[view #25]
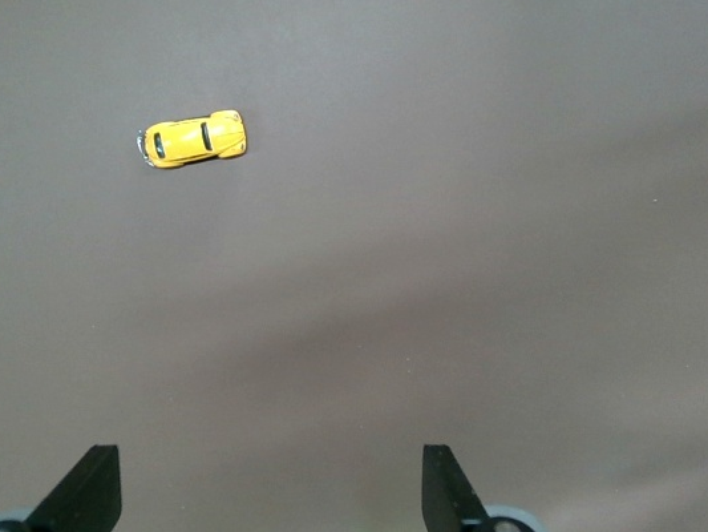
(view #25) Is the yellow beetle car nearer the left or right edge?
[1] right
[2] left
[2]

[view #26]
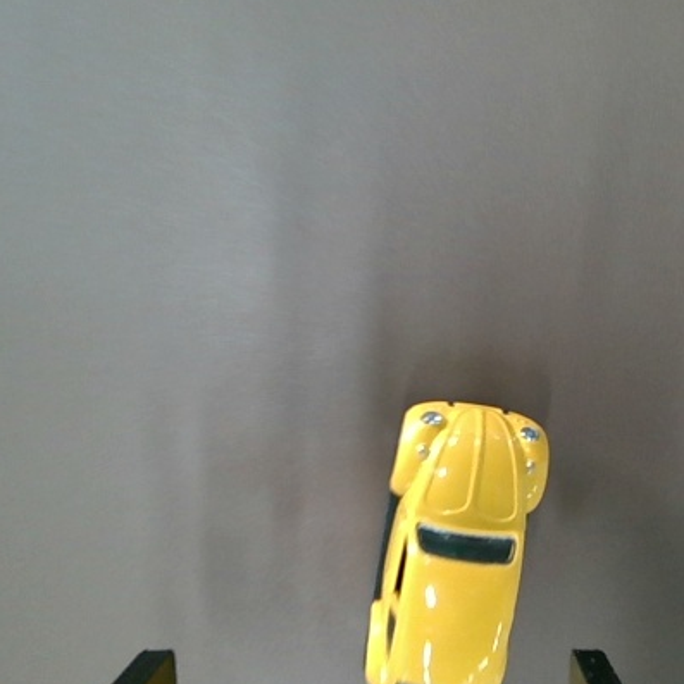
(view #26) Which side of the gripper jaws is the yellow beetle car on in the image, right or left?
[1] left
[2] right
[2]

